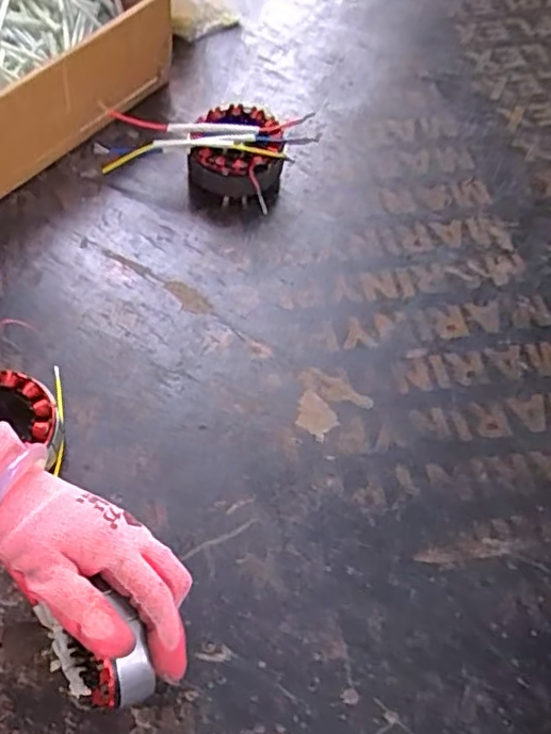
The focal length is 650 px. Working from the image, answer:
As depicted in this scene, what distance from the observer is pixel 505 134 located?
0.71 meters

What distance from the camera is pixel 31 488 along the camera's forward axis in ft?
1.09

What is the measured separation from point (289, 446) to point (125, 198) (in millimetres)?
294

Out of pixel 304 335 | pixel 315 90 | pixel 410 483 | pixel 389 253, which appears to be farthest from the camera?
pixel 315 90

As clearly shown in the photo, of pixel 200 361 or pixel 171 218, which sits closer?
pixel 200 361

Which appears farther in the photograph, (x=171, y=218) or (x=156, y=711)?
(x=171, y=218)

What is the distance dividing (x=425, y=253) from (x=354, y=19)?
0.35 m

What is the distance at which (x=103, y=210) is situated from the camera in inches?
23.59

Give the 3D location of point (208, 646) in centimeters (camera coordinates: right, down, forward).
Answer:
(-4.3, 18.1, 39.5)

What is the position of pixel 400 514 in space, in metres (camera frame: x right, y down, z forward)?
(0.084, 0.106, 0.464)

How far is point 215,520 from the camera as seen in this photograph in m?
0.45

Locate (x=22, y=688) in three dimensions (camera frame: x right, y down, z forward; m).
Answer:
(-0.157, 0.202, 0.362)

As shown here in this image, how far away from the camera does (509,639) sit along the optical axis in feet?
1.39

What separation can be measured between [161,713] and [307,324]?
321 millimetres

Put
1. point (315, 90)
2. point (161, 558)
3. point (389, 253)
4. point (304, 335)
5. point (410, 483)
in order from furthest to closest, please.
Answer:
point (315, 90) > point (389, 253) > point (304, 335) > point (410, 483) > point (161, 558)

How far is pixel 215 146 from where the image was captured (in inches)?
23.82

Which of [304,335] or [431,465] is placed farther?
[304,335]

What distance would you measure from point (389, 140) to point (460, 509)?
387 mm

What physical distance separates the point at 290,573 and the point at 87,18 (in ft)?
1.88

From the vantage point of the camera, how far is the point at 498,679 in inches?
15.98

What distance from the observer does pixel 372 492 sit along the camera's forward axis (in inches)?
18.56

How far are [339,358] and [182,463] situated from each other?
0.15 meters

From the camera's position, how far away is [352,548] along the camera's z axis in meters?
0.45
